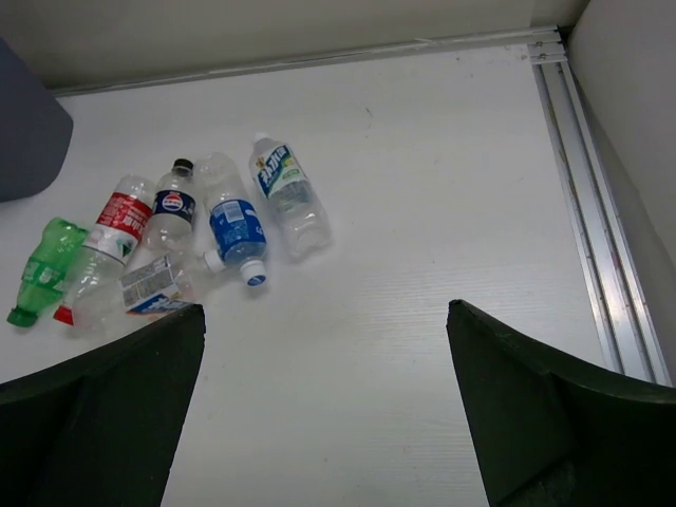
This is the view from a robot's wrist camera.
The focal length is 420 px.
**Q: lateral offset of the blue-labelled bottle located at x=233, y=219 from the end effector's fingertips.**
Measured left/right from the fingertips, the blue-labelled bottle located at x=233, y=219 sits 5.1 in left.

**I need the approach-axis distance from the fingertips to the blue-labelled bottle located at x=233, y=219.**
The fingertips would come level with the blue-labelled bottle located at x=233, y=219 after a forward move of 11.9 in.

